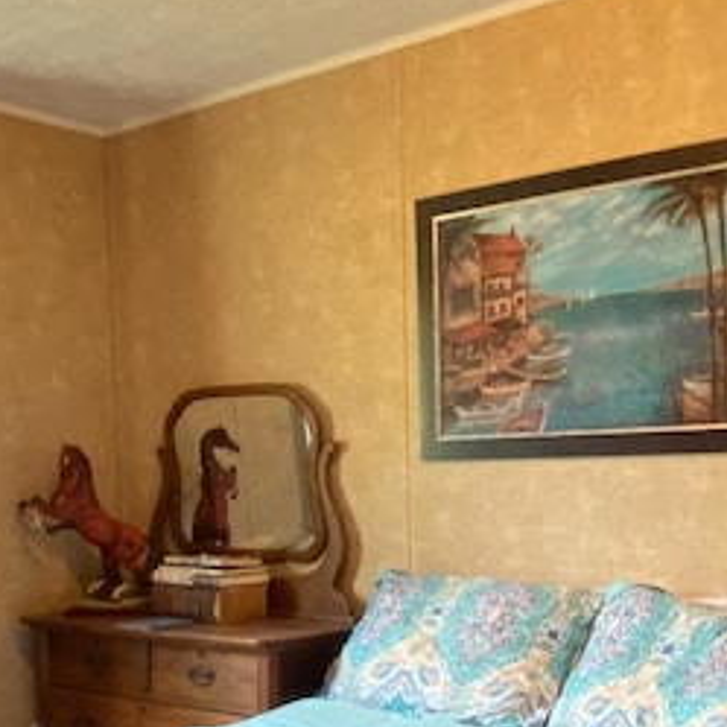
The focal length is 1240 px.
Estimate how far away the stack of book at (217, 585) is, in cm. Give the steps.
Edge pixels: (150, 585), (269, 592)
Real size ≈ 35.8 cm
Apparent size = √((269 − 150)² + (592 − 585)²) = 119 px
Distance = focal length × real size / apparent size = 1240 × 35.8 / 119 = 373.0 cm
